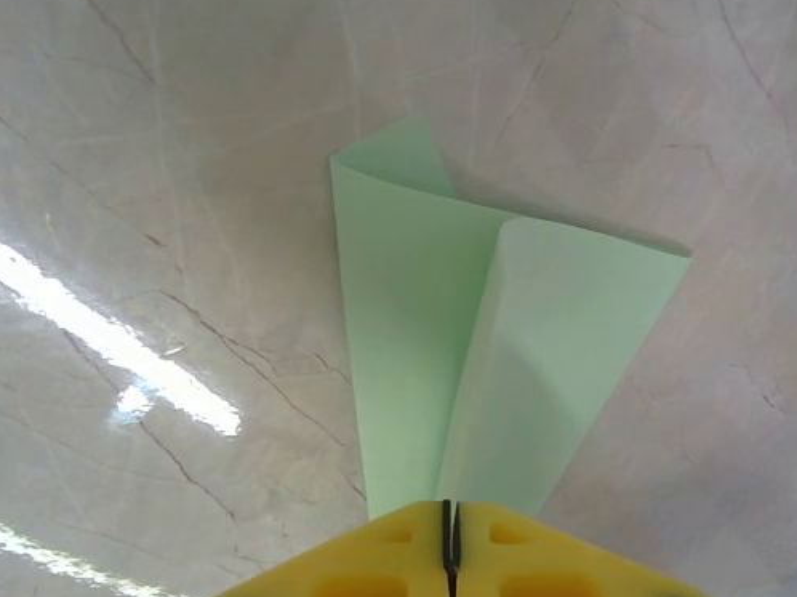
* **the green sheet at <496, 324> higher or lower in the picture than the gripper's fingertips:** higher
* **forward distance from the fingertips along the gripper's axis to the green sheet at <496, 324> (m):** 0.04
